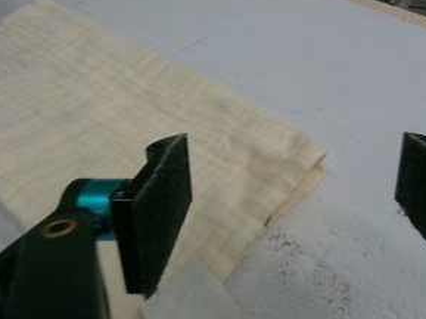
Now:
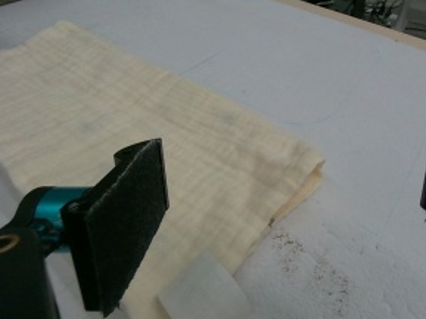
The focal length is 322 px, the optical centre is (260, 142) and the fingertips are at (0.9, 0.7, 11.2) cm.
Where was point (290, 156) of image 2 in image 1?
[288, 149]
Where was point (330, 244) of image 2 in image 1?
[332, 245]
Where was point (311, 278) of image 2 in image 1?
[310, 284]
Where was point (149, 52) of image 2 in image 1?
[137, 32]
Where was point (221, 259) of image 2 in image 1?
[211, 265]
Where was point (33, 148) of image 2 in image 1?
[7, 139]
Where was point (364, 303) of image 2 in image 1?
[368, 311]
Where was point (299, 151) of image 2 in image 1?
[299, 143]
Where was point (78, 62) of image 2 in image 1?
[59, 43]
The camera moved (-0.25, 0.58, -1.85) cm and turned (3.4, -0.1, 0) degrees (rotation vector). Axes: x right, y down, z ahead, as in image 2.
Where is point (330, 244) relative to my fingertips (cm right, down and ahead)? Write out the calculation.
Same point in image 1: (332, 245)
Lens distortion: small
Without the rotation = (332, 245) rotated by (-3.4, 0.1, 0) degrees = (334, 267)
Parallax in y = 267 - 244 = 23 px
Pixels from centre = 267 - 142 = 125 px
Depth = (focal length * move down - pixels from centre * move ahead) / parallax = (322 * 0.58 - 125 * (-1.85)) / 23 = (186.76 - (-231.25)) / 23 = 418.01 / 23 = 18.2 cm
Right of the camera = (x - centre x) * depth / focal length = (330 - 260) * 18.2 / 322 = 4.0 cm
Down from the camera = (y - centre y) * depth / focal length = (244 - 142) * 18.2 / 322 = 5.8 cm
From the fingertips = (right, down, depth) - fingertips = (4.0, 5.8, 18.2) - (0.9, 0.7, 11.2) = (3.1, 5.1, 7.0) cm
Between the fingers? no
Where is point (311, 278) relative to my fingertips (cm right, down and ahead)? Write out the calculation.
Same point in image 1: (310, 284)
Lens distortion: small
Without the rotation = (310, 284) rotated by (-3.4, 0.1, 0) degrees = (312, 308)
Parallax in y = 308 - 278 = 30 px
Pixels from centre = 308 - 142 = 166 px
Depth = (focal length * move down - pixels from centre * move ahead) / parallax = (322 * 0.58 - 166 * (-1.85)) / 30 = (186.76 - (-307.1)) / 30 = 493.86 / 30 = 16.5 cm
Right of the camera = (x - centre x) * depth / focal length = (311 - 260) * 16.5 / 322 = 2.6 cm
Down from the camera = (y - centre y) * depth / focal length = (278 - 142) * 16.5 / 322 = 7.0 cm
From the fingertips = (right, down, depth) - fingertips = (2.6, 7.0, 16.5) - (0.9, 0.7, 11.2) = (1.7, 6.3, 5.3) cm
Between the fingers? no
